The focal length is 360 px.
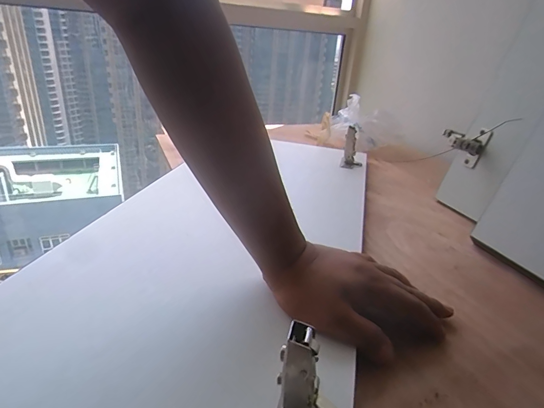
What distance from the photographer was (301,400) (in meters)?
0.220

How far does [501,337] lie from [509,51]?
0.950 ft

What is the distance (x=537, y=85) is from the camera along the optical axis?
1.180ft

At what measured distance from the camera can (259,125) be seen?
1.018 feet

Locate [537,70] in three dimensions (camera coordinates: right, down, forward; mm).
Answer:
(245, -123, 331)

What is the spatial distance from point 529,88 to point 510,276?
209 millimetres

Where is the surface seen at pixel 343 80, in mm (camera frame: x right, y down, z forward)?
(246, -426, 1239)

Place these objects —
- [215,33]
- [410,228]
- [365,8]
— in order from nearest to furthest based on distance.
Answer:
[215,33] < [410,228] < [365,8]

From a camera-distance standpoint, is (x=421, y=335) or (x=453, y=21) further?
(x=453, y=21)

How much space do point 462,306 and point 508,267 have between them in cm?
10.6

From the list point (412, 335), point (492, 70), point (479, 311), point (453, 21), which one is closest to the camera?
point (412, 335)

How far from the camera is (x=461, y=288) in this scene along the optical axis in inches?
15.57

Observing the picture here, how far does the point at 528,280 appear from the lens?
0.407 m

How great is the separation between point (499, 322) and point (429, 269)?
0.090 m

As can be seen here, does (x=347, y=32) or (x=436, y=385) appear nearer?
(x=436, y=385)

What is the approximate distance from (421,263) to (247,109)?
285 millimetres

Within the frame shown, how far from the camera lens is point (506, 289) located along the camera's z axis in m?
0.394

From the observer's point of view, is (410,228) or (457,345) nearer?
(457,345)

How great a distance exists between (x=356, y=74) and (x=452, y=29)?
0.572m

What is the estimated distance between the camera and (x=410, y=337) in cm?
30.7

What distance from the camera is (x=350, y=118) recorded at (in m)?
0.833

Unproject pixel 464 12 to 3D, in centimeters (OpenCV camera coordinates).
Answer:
(30.2, -30.0, 56.4)

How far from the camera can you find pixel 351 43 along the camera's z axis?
119.5 centimetres
